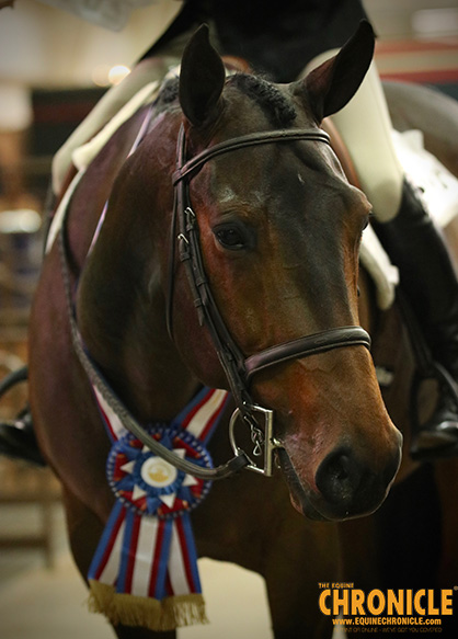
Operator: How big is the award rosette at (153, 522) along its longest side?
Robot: 1.2ft
